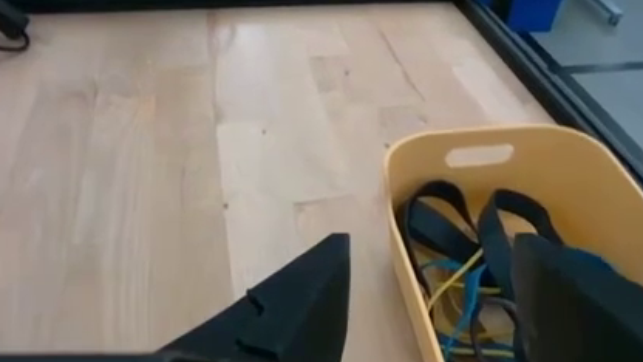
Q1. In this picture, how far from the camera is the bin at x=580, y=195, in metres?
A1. approx. 0.304 metres

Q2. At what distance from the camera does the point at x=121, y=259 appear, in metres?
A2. approx. 0.323 metres

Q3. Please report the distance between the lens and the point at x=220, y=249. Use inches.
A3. approx. 13.0 inches

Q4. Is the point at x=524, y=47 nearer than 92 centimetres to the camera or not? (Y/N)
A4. Y

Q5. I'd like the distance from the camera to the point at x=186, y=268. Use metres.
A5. approx. 0.318 metres

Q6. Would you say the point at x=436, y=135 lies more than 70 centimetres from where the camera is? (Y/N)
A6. N

